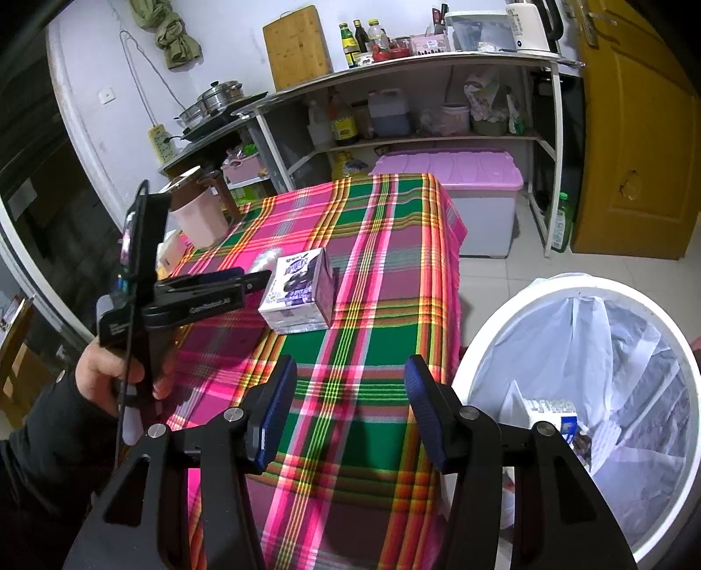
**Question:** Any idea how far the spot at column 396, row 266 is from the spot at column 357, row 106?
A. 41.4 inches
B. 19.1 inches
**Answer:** A. 41.4 inches

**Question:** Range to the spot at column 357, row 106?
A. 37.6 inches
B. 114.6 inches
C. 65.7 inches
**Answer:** A. 37.6 inches

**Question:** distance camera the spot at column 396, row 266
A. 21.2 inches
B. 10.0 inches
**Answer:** B. 10.0 inches

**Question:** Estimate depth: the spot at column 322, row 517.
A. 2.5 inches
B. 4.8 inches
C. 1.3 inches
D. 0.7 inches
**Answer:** B. 4.8 inches

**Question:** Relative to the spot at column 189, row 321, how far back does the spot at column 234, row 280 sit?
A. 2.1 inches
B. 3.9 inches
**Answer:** A. 2.1 inches

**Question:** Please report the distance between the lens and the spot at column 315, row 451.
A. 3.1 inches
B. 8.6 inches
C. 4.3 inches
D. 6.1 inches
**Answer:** D. 6.1 inches

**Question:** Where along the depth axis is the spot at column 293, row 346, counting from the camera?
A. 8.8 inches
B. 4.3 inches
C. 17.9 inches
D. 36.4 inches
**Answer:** A. 8.8 inches

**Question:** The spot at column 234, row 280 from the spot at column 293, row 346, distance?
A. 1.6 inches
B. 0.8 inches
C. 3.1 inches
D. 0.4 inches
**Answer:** C. 3.1 inches

